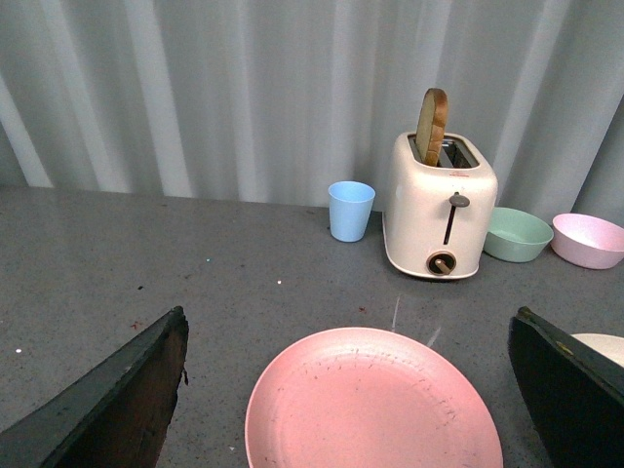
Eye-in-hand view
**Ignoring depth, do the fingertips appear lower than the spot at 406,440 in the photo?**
no

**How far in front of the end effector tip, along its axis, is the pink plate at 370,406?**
18.0 centimetres

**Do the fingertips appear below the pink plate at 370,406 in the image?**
no

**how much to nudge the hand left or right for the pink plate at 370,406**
5.2 centimetres to the right

